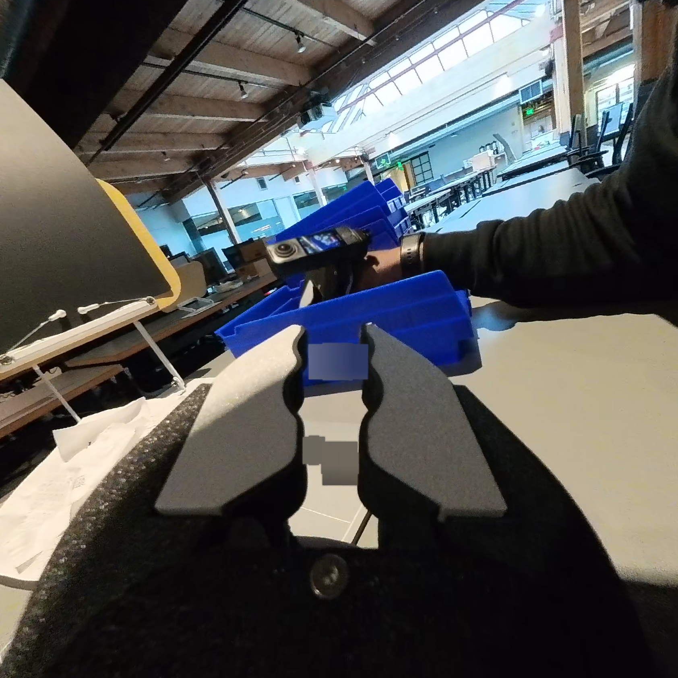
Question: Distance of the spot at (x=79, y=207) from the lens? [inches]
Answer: 20.1 inches

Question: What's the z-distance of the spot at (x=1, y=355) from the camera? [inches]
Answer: 15.3 inches

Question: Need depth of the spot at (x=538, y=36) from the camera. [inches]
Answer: 201.8 inches

